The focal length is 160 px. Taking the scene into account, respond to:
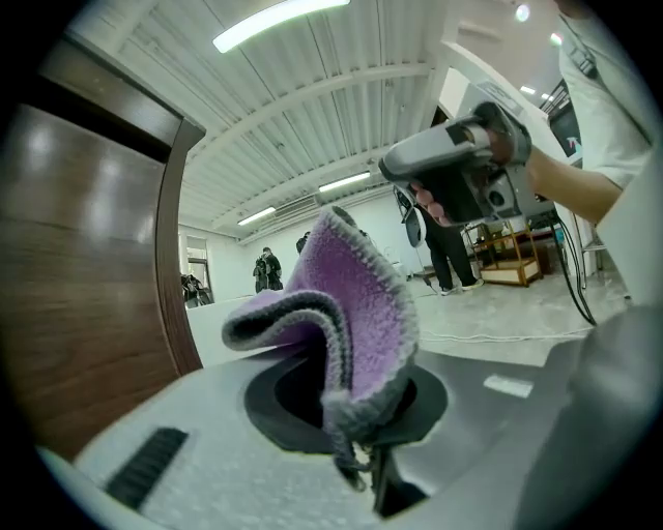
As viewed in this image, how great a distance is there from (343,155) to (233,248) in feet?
14.045

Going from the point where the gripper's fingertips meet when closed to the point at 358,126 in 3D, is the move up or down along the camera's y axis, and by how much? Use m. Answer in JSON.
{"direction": "up", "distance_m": 2.355}

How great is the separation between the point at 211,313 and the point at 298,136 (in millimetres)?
2735

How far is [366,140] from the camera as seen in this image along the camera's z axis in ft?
8.353

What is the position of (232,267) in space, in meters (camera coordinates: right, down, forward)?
(-3.264, 0.236, 4.443)

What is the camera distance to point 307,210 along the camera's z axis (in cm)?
428.8

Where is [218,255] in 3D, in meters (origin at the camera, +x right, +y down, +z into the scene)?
(-3.528, -0.151, 4.062)

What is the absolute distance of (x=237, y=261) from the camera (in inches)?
183.65

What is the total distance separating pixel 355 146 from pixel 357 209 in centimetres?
192.1

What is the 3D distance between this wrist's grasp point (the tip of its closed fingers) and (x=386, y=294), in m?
0.057

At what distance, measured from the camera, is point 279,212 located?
4.212m

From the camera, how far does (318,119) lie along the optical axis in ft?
6.287

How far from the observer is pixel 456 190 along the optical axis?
107 mm

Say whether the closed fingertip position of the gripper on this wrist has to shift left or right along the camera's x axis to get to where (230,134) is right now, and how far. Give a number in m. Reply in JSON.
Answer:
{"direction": "left", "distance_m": 1.480}

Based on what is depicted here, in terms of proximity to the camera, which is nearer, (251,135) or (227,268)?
(251,135)

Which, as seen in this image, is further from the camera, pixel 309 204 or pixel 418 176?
pixel 309 204

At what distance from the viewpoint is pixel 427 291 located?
2.105 meters

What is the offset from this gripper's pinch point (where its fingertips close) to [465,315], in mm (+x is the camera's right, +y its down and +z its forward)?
(970, 363, 836)

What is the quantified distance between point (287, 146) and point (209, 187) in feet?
6.009

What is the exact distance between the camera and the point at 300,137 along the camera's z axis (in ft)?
7.144

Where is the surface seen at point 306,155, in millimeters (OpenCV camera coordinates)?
(-563, -1993, 2637)

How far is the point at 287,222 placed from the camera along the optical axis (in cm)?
453.8

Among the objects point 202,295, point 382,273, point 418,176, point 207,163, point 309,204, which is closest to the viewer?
point 382,273

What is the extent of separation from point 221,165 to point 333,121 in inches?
80.66

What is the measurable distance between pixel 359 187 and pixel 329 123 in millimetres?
2372

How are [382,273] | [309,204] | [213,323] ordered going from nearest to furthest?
[382,273] < [213,323] < [309,204]
